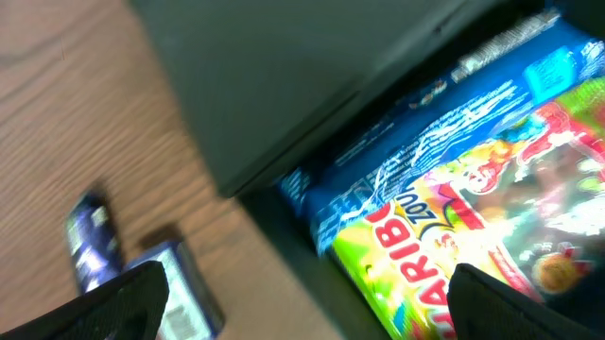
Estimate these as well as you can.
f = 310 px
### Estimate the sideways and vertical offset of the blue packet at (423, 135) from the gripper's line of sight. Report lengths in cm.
right by 6.1 and up by 1.9

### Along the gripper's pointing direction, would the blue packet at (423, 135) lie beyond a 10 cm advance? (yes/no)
No.

